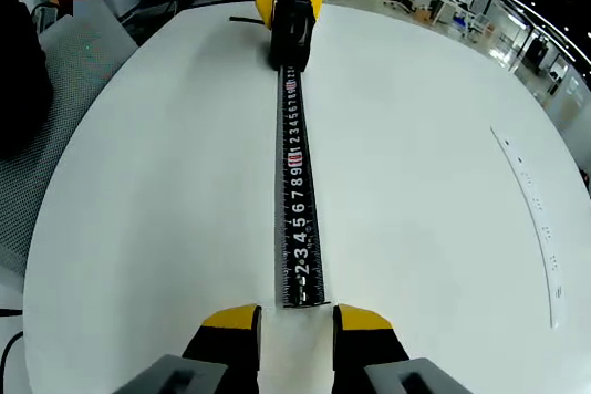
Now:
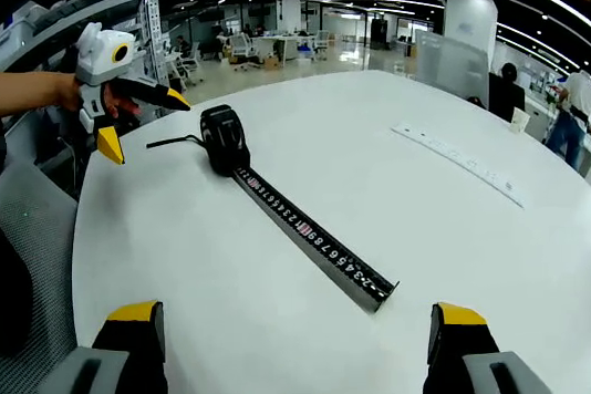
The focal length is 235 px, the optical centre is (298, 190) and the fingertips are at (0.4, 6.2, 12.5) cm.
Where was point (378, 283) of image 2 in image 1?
[312, 282]
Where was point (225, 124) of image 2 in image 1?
[291, 15]
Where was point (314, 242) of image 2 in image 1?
[291, 181]
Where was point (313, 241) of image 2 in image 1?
[291, 179]
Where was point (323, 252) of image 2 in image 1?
[289, 199]
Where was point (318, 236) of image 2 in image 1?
[300, 175]
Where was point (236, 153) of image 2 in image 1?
[294, 48]
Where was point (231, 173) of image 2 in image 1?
[279, 67]
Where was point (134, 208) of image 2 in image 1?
[176, 68]
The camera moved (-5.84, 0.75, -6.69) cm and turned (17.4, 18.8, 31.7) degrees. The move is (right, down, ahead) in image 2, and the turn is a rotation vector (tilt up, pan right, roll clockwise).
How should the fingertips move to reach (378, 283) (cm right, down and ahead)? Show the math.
Same point in image 1: (312, 282)
Lens distortion: too large to triangulate
Estimated depth ≈ 17.3 cm
Right of the camera ≈ 6.6 cm
Down from the camera ≈ 7.6 cm
Offset = (right, down, depth) - fingertips = (6.6, 7.6, 17.3) - (0.4, 6.2, 12.5) = (6.2, 1.4, 4.8) cm
Would closing now pinch that exact spot? no
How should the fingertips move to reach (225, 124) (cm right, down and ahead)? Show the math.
Same point in image 1: (291, 15)
Lens distortion: too large to triangulate
Estimated depth ≈ 27.9 cm
Right of the camera ≈ -9.2 cm
Down from the camera ≈ -8.4 cm
Offset = (right, down, depth) - fingertips = (-9.2, -8.4, 27.9) - (0.4, 6.2, 12.5) = (-9.6, -14.6, 15.4) cm
Would closing now pinch that exact spot? no
